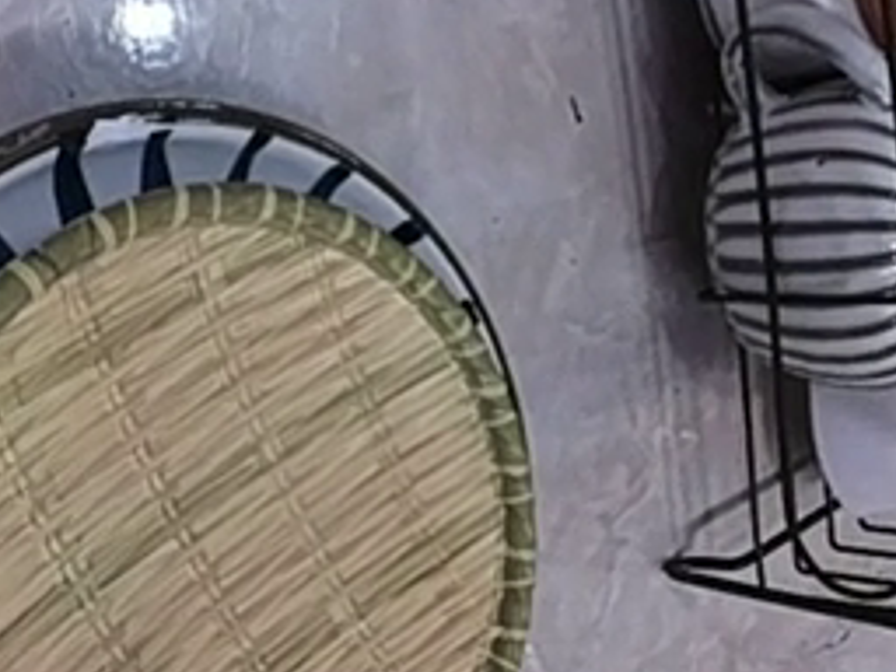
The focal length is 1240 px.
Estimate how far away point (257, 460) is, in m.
0.27
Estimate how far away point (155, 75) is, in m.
0.29
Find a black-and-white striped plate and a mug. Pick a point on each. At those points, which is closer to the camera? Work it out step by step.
Black-and-white striped plate: pixel (1, 201), depth: about 23.0 cm
Mug: pixel (810, 271), depth: about 36.2 cm
Compare the depths: 23.0 < 36.2
Closer to the camera: black-and-white striped plate
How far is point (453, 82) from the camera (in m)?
0.36
